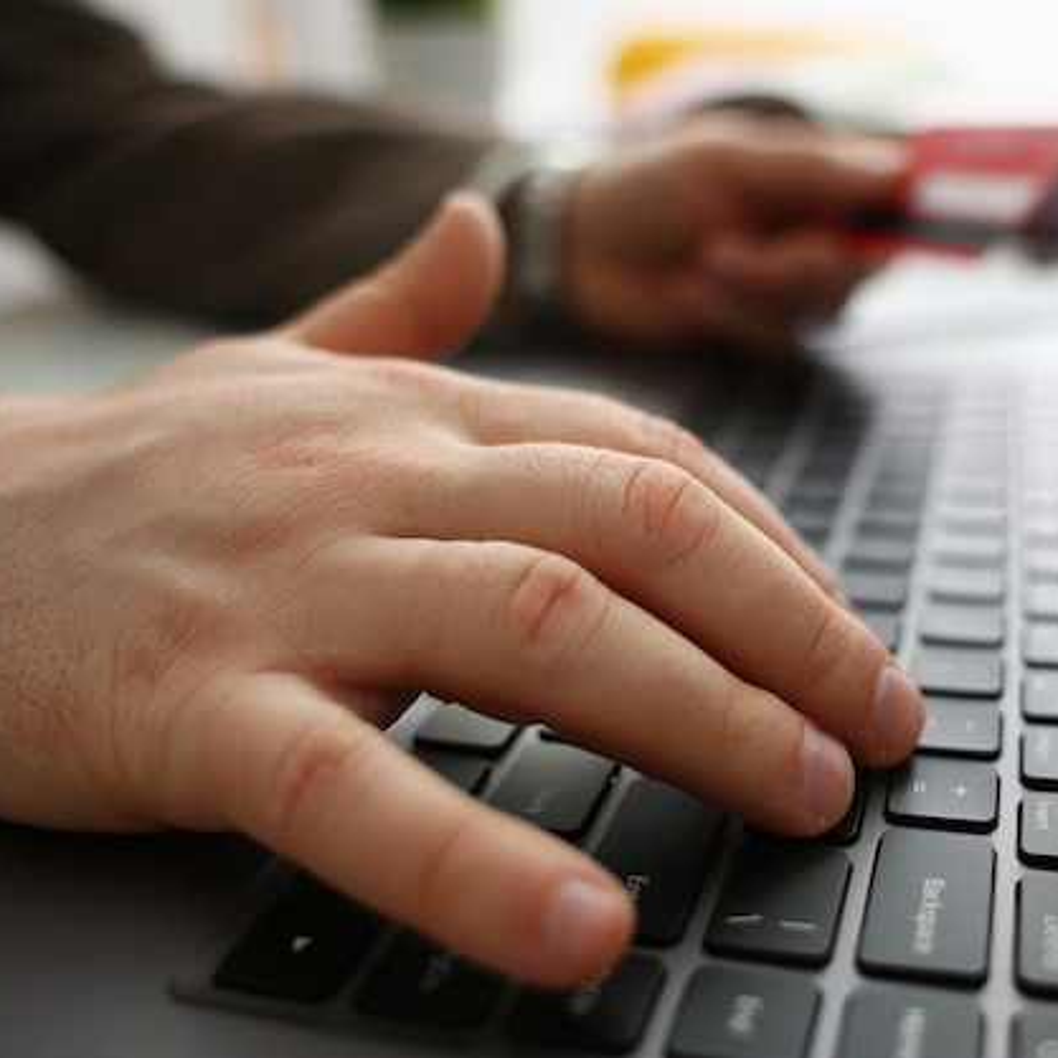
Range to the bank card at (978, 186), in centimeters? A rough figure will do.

43 cm

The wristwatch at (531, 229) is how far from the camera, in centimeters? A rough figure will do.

47 cm

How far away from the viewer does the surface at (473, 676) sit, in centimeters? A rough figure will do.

24 cm

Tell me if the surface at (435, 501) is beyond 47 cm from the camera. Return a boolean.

False

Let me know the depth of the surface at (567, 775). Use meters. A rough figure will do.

0.26 m

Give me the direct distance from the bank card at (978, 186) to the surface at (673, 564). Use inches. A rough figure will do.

8 in

